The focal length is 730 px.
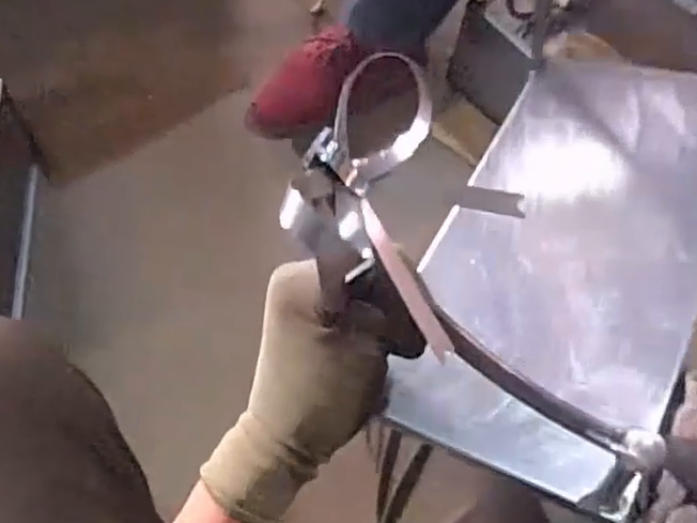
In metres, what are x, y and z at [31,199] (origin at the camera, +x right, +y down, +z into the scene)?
(-0.412, -0.075, 0.912)

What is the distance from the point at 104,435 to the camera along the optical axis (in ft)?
1.639

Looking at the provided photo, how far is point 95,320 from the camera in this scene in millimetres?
1027

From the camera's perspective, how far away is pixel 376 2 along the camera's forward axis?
90.7 centimetres

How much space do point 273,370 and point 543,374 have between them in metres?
0.155

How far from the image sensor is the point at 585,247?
454 mm

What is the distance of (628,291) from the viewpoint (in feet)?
1.409

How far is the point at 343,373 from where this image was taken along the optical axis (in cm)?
33.5

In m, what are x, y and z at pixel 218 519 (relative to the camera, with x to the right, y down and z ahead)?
(-0.064, 0.125, 0.335)

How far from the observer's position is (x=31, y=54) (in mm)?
1305

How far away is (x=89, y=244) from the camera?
1.031 metres

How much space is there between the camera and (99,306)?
1031mm

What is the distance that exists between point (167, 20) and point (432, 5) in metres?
0.370

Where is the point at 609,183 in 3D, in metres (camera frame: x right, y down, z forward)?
(0.157, -0.044, 0.481)

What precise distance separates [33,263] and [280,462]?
0.689 metres

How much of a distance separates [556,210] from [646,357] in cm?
11.3
